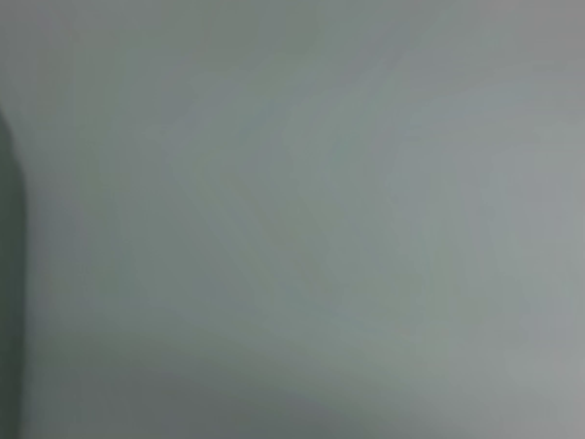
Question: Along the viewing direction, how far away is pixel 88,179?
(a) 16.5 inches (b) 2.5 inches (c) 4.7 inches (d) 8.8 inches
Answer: d

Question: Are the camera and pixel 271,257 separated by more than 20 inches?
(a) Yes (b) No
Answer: b

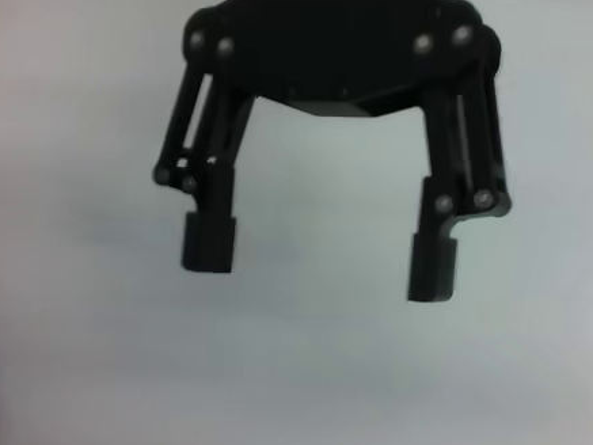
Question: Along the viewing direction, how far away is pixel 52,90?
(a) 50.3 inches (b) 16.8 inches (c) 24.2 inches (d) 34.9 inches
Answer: b

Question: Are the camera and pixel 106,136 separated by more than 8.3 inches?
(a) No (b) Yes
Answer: b

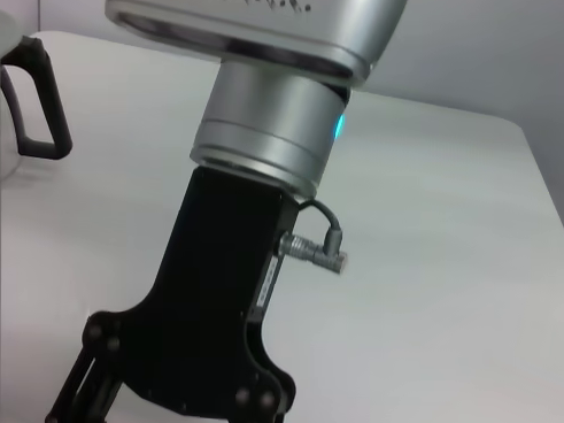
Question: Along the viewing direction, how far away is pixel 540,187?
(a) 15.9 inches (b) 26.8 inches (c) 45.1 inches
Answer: b

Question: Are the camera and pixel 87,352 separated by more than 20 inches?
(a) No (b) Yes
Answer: a

